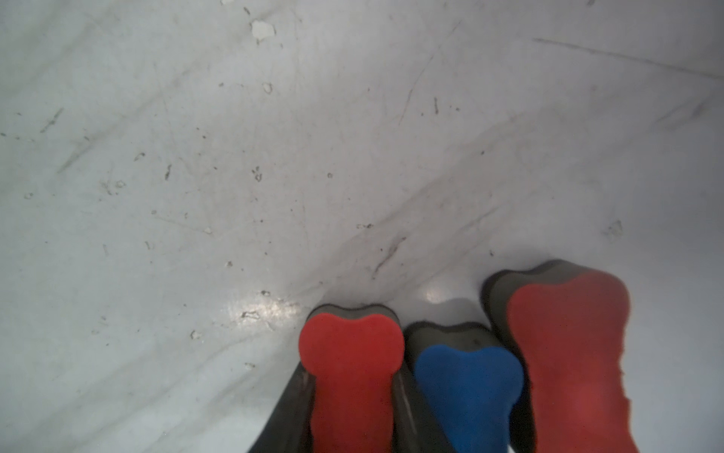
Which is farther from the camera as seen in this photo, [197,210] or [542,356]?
[197,210]

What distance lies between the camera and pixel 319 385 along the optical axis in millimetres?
80

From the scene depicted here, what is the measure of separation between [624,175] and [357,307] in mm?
109

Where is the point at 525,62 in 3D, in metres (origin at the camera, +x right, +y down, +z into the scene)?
(0.061, -0.054, 0.089)

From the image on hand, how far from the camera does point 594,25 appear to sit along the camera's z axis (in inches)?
3.41

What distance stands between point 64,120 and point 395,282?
142 millimetres

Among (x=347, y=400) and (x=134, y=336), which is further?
(x=134, y=336)

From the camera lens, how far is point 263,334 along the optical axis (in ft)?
0.347

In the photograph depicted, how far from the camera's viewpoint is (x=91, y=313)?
0.108 metres

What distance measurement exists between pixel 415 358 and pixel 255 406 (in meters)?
0.075

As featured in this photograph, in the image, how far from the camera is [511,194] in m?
0.095

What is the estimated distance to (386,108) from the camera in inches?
3.66

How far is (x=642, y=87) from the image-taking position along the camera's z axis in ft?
0.290

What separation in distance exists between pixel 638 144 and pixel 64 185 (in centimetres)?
21.9

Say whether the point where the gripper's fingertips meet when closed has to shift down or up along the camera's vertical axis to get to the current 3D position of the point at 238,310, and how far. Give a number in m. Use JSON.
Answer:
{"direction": "up", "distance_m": 0.018}

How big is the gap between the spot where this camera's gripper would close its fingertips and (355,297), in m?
0.025

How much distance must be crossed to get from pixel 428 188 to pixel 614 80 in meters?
0.072

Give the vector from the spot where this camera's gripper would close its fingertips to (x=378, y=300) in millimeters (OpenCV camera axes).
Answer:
(10, -23, 7)

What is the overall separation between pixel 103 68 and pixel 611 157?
0.191 metres

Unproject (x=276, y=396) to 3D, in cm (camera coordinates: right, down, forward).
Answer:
(-3.3, 6.8, 10.9)

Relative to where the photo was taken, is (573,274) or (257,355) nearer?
(573,274)

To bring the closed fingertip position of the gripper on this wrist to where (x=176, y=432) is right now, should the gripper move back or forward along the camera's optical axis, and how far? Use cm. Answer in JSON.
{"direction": "forward", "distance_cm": 1.8}

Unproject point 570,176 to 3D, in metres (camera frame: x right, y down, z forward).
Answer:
(0.080, -0.017, 0.093)

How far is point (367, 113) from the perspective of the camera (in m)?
0.093

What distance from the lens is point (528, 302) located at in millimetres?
80
